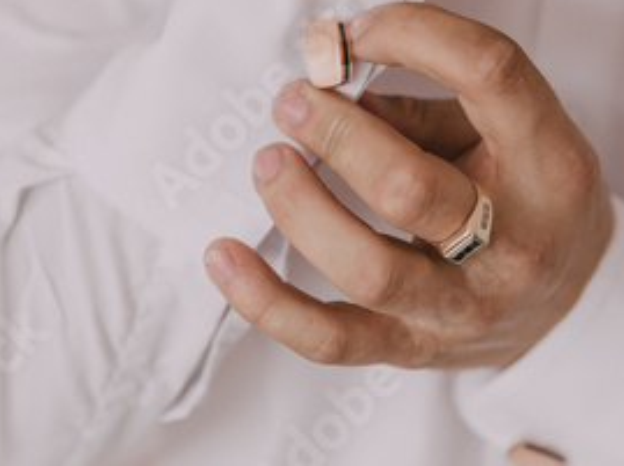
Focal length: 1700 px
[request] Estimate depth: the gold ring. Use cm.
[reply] Approx. 45.1 cm.
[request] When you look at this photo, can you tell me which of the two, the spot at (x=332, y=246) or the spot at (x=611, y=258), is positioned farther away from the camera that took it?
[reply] The spot at (x=611, y=258).
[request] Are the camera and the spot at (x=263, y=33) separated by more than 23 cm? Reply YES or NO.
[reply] YES.
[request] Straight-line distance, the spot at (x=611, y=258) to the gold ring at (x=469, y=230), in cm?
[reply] Approx. 8.5 cm.
